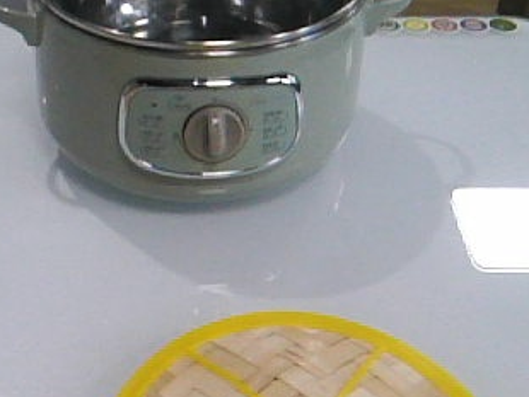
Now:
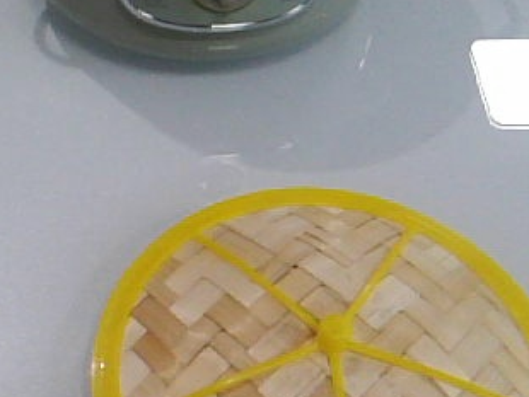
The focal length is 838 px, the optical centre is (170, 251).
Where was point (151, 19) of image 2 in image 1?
[150, 167]
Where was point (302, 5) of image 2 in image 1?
[280, 158]
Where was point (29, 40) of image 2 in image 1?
[42, 183]
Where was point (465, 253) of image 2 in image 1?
[426, 369]
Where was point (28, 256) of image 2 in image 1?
[37, 371]
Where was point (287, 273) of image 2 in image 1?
[269, 384]
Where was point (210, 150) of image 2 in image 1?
[201, 280]
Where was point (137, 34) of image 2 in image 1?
[137, 180]
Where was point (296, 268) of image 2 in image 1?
[276, 380]
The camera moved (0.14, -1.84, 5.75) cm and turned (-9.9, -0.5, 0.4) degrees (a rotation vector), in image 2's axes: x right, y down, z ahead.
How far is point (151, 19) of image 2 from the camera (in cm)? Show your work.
In image 1: (150, 167)
Lens distortion: small
With the camera's turn undone = (150, 167) rotated by (9.9, 0.5, -0.4) degrees = (156, 17)
Shift in x = 156 - 151 = 5 px, too small to triangulate
Depth by eye ≈ 49.1 cm
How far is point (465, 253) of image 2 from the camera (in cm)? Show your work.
In image 1: (426, 369)
Lens distortion: small
With the camera's turn undone = (426, 369) rotated by (9.9, 0.5, -0.4) degrees = (432, 222)
Shift in x = 432 - 465 = -33 px
Pixels from centre = 432 - 170 = 262 px
Depth = (focal length · move right - pixels from centre · move ahead) / shift = (838 · 0.14 - 262 · 5.75) / (-33) = (117.32 - 1506.5) / (-33) = -1389.18 / (-33) = 42.1 cm
